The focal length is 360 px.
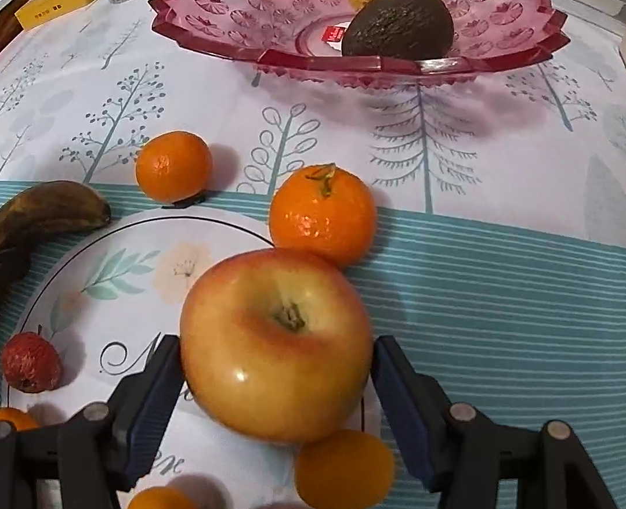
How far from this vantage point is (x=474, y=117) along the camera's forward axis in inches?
7.70

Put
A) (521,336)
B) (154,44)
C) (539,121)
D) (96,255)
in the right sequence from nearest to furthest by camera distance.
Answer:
(521,336), (96,255), (539,121), (154,44)

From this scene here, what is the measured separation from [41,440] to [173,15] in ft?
0.723

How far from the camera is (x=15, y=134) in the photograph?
23.4 centimetres

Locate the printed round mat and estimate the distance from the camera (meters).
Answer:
(138,278), 0.163 meters

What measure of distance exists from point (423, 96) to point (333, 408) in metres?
0.195

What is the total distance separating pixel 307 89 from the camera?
0.700ft

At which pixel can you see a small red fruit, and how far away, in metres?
[32,363], 0.120 metres

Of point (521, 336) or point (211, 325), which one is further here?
point (521, 336)

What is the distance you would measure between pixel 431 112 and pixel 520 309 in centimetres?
12.6

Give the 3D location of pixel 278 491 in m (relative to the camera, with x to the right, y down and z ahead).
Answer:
(-0.012, 0.096, 0.119)

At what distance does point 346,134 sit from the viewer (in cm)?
19.4

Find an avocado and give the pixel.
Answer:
[399,26]

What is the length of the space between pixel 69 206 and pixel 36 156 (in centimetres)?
11.6

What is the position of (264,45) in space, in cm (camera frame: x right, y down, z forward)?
(-3.1, -14.7, 21.8)

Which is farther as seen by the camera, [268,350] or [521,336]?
[521,336]

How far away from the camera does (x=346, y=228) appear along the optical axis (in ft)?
0.438

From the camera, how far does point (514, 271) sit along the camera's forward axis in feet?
0.501

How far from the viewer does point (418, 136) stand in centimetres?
19.0

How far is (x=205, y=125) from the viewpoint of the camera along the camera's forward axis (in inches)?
8.09

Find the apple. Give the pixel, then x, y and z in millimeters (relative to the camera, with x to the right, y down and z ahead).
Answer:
[277,342], at (-9, 23, 92)
